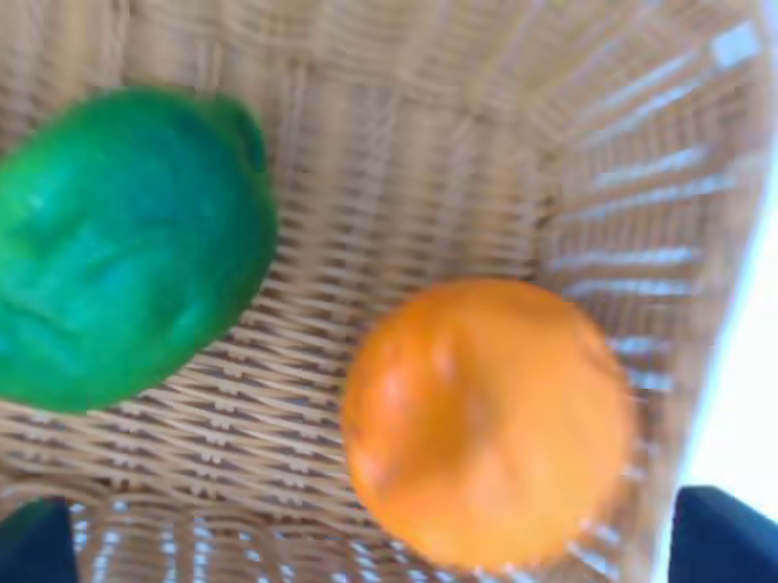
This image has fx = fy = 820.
**Question:** Is the fingertip distance to the orange-tan basket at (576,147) shorter than 7.9 centimeters? True or false?
**Answer:** false

**Question:** Suppose you drive the end effector forward by 4.5 centimeters. Would you still come up short of the orange at (488,405)? True or false?
**Answer:** true

**Question:** Given the gripper's current pointing direction, how far ahead of the fingertips is the green fruit? Use a full sentence.
**Answer:** The axial distance from the jaws to the green fruit is 6.8 centimeters.

**Question:** Identify whether the end effector should move up or down in the wrist image to point at the green fruit. Use a full sentence.
**Answer:** The gripper, to aim squarely at the green fruit, must move in the image up.

**Question:** Checking alignment with the green fruit: does the arm go left or right? Use a full sentence.
**Answer:** Aligning the TCP with the green fruit requires a shift to the left.

